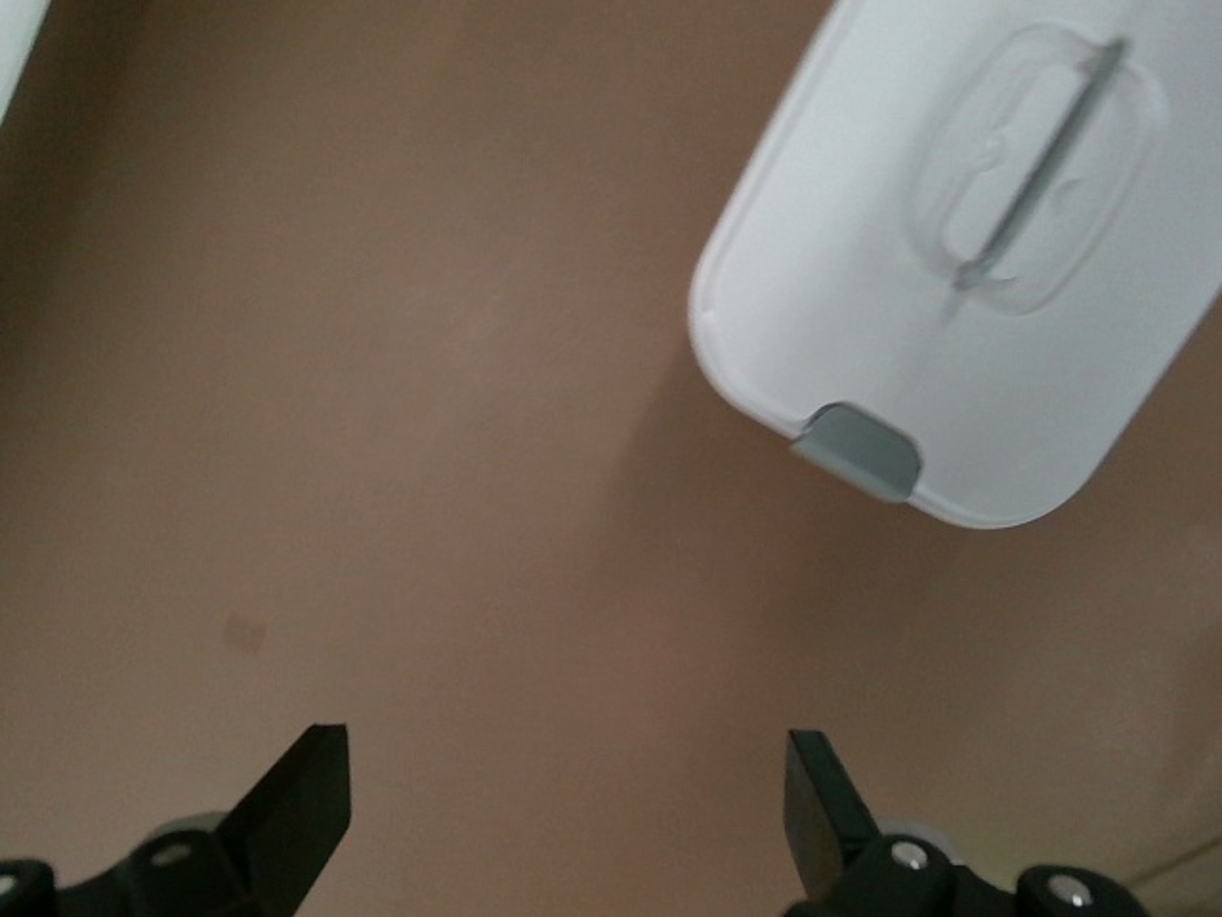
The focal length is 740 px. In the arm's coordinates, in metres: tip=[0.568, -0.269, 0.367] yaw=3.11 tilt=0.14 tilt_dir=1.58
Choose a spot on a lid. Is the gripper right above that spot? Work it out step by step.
Lid: pixel (961, 256)
Going straight down, the gripper lands at: (599, 437)
Gap right in the image ≈ 0.183 m
Gap up in the image ≈ 0.113 m
Image right, in the arm's axes = (cos(yaw), sin(yaw)) = (cos(3.11), sin(3.11)) = (-1.000, 0.032)
Image up, in the arm's axes = (-sin(yaw), cos(yaw)) = (-0.032, -1.000)
Move = gap right · image right + gap up · image up = 0.183 · (-1.000, 0.032) + 0.113 · (-0.032, -1.000) = (-0.187, -0.107) m
Target = tip + move = (0.568, -0.269) + (-0.187, -0.107) = (0.381, -0.376) m
Distance to move = √((-0.187)² + (-0.107)²) = 0.215 m
Lined up (within 0.02 m)? 0.215 ≥ 0.02, so no
